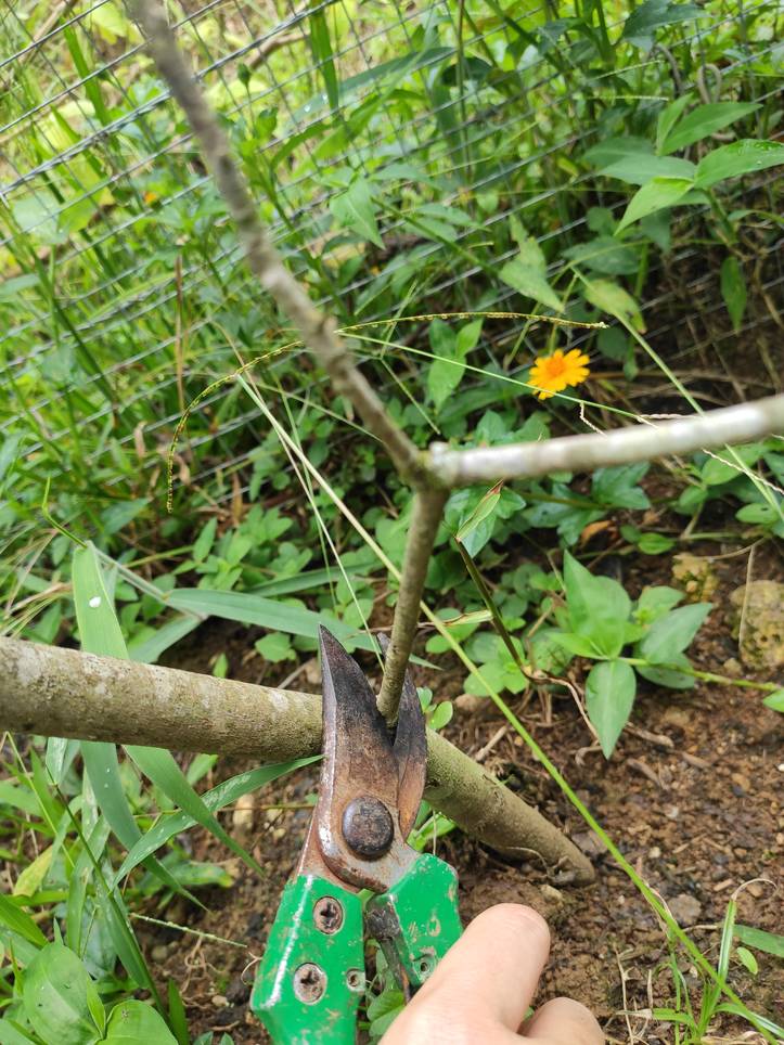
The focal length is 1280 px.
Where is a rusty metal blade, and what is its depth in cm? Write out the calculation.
Position in the image: (358, 777)
Opposite edges: (323, 628), (375, 890)
Apparent span = √((375 - 323)² + (890 - 628)²) = 267 px
Actual span ≈ 7.6 cm
Depth = focal length · actual span / apparent span = 1280 · 7.6 / 267 = 36.4 cm
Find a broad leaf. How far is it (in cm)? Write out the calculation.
Position in the image: (595, 607)
Opposite edges: (566, 552), (619, 652)
Apparent span = √((619 - 566)² + (652 - 552)²) = 113 px
Actual span ≈ 4.4 cm
Depth = focal length · actual span / apparent span = 1280 · 4.4 / 113 = 49.8 cm
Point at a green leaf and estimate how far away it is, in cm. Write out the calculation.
Position in the image: (264, 614)
Opposite edges: (168, 594), (372, 642)
Apparent span = √((372 - 168)² + (642 - 594)²) = 210 px
Actual span ≈ 8.5 cm
Depth = focal length · actual span / apparent span = 1280 · 8.5 / 210 = 51.8 cm
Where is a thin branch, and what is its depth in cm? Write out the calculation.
Position in the image: (409, 596)
Opposite edges: (385, 718), (431, 490)
Apparent span = √((431 - 385)² + (718 - 490)²) = 233 px
Actual span ≈ 5.1 cm
Depth = focal length · actual span / apparent span = 1280 · 5.1 / 233 = 28.0 cm
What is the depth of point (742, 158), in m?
0.49
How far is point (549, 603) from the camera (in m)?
0.54
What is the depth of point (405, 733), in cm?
37.4
